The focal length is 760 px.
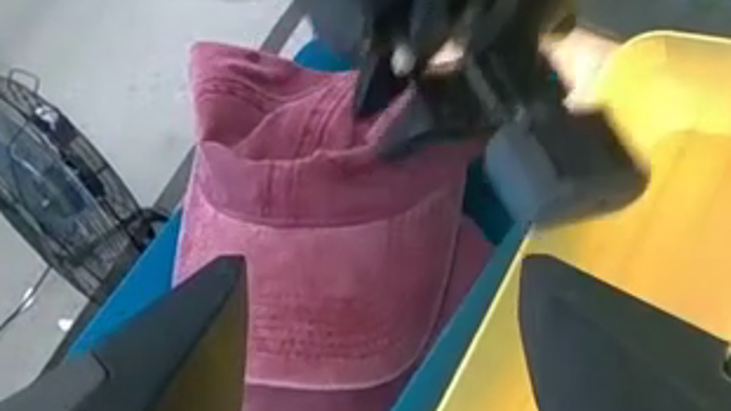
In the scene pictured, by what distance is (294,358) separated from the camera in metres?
0.339

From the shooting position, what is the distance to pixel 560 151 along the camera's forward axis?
0.245m

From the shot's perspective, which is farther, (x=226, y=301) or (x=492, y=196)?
(x=492, y=196)

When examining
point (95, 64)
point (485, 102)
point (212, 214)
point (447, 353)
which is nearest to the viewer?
point (485, 102)

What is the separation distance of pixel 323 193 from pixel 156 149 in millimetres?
1785

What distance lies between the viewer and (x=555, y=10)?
0.258 metres

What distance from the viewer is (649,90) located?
37.5 centimetres

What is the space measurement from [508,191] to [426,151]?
124 millimetres

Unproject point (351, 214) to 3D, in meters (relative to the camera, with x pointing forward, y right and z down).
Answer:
(0.363, -0.007, 0.004)

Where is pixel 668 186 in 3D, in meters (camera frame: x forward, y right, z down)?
(0.392, 0.152, -0.010)

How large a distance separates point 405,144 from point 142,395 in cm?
26.2

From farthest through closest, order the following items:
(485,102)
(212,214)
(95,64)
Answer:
(95,64)
(212,214)
(485,102)

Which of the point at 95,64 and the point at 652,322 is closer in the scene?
the point at 652,322

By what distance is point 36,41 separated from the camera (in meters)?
2.622

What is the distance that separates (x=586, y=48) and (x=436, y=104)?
213 millimetres

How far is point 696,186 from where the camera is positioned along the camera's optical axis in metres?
0.386

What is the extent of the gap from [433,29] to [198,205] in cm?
20.5

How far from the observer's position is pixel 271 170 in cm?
35.9

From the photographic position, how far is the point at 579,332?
3.45 inches

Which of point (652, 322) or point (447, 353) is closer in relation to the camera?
point (652, 322)

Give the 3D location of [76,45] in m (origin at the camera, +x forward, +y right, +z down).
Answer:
(2.490, -0.979, -0.541)

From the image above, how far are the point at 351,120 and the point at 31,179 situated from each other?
1197 millimetres

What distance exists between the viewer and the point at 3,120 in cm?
136.1
